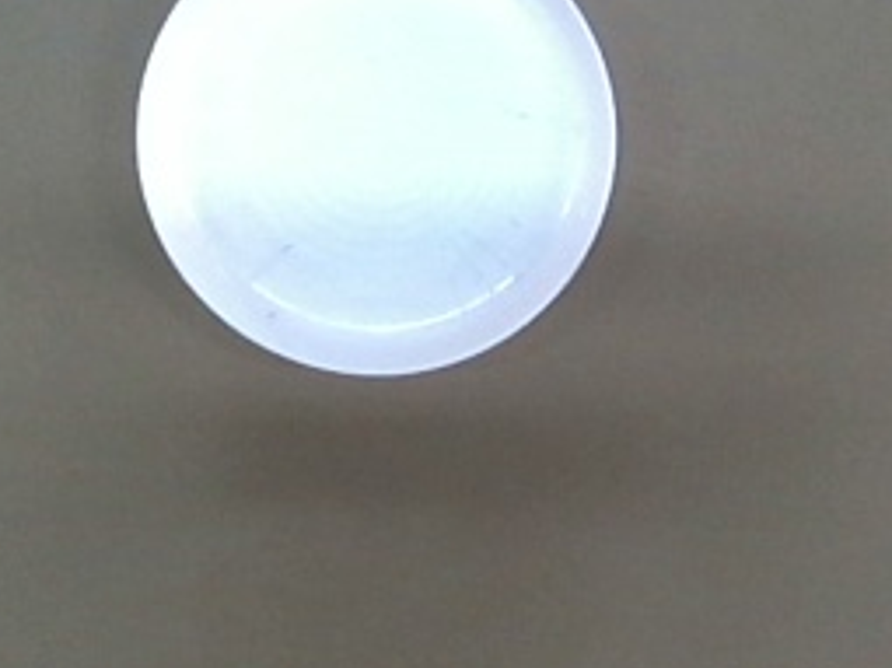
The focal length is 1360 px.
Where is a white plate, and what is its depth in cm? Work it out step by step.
Location: (372, 110)
Opposite edges: (138, 136), (613, 136)
Span in pixels = 613 − 138 = 475 px
Physical span ≈ 18.5 cm
Distance = focal length × physical span ÷ span in pixels = 1360 × 18.5 ÷ 475 = 53.0 cm
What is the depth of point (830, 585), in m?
0.577
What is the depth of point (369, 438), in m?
0.561
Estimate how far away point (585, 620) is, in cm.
57.5
